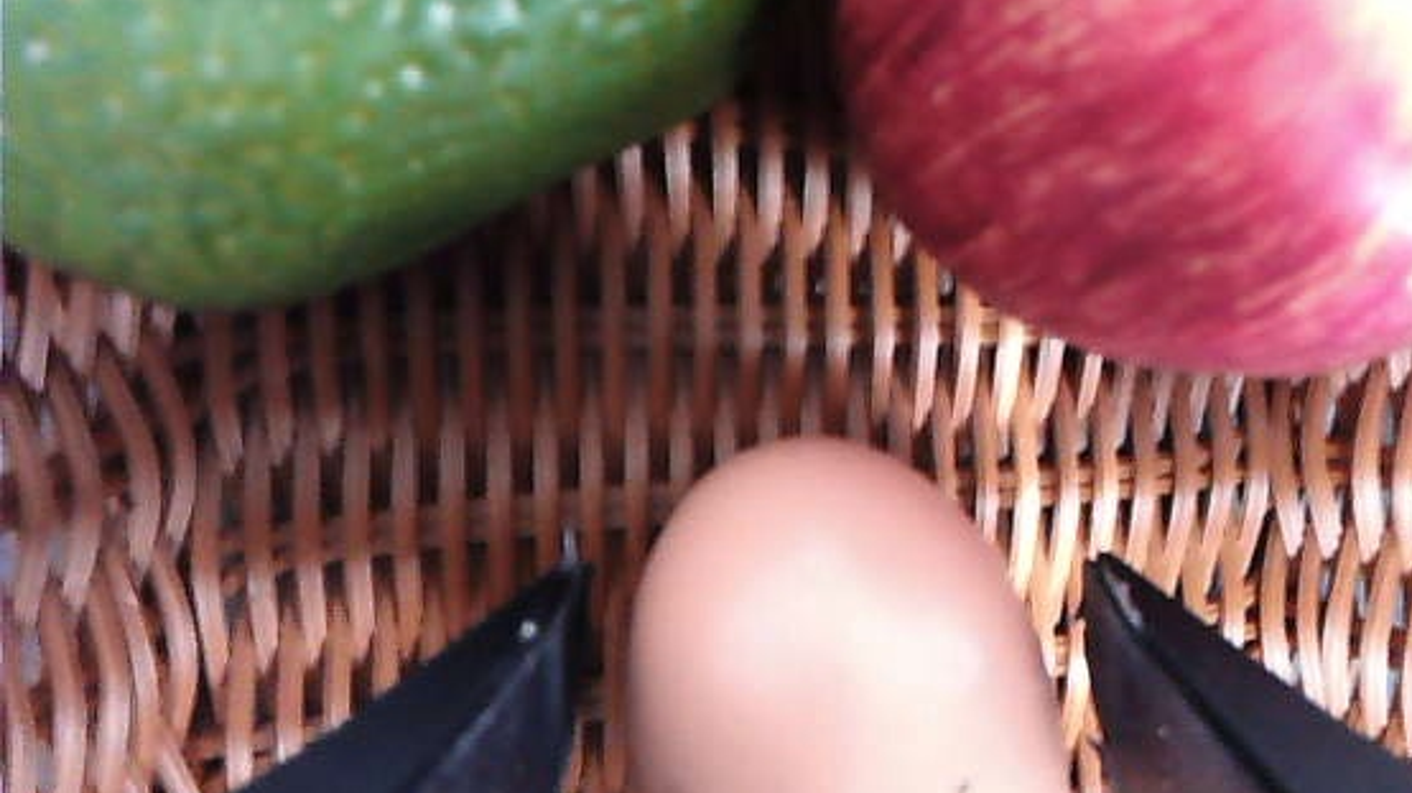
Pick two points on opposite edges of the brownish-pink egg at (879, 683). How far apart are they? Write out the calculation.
Actual size ~ 4.1 cm
Edges: (630, 683), (1051, 683)
Size in pixels = 1051 - 630 = 421 px
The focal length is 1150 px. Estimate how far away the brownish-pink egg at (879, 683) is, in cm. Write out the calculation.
Distance from the camera = focal length * actual size / size in pixels = 1150 * 4.1 / 421 = 11.2 cm
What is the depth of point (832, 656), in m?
0.10
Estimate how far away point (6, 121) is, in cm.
7.6
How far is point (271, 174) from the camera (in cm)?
8.2
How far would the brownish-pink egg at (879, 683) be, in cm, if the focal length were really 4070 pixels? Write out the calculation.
Distance from the camera = focal length * actual size / size in pixels = 4070 * 4.1 / 421 = 39.6 cm
